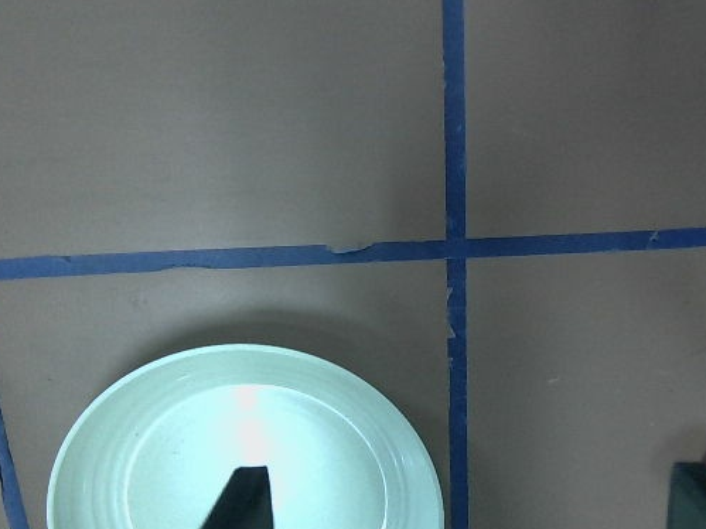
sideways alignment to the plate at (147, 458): left 15.6 centimeters
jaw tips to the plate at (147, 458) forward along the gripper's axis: 16.7 centimeters
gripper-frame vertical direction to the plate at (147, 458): down
